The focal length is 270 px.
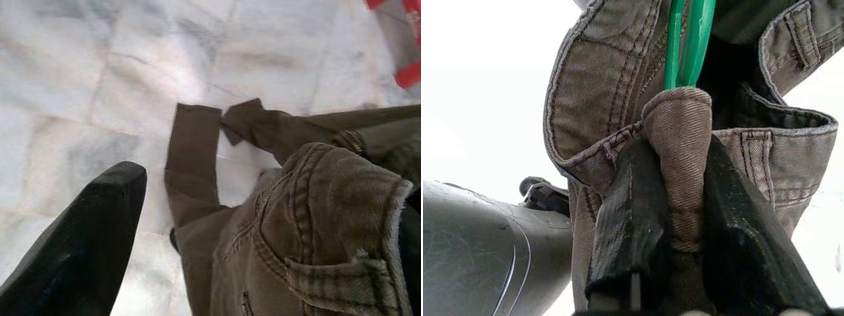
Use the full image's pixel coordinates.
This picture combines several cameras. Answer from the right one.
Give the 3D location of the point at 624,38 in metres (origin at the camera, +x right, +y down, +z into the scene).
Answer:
(-0.005, -0.048, 0.108)

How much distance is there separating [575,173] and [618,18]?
6.3 centimetres

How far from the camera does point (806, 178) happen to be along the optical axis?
10.1 centimetres

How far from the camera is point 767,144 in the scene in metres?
0.09

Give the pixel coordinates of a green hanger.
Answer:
(686,40)

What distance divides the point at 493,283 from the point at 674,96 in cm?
13.2

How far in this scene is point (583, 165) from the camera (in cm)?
9.7

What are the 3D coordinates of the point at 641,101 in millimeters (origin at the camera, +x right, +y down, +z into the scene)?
(3, -24, 119)

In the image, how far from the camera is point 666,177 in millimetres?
67

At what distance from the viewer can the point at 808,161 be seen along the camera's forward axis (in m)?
0.10

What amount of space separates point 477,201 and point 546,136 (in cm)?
7.7

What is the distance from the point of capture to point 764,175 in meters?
0.10

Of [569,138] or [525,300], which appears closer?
[569,138]

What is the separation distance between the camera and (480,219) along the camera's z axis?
0.455 feet

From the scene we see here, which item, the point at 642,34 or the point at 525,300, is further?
the point at 525,300

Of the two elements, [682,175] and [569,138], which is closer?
[682,175]

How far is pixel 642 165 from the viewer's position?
6.7 centimetres

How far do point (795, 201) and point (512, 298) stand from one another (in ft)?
0.49
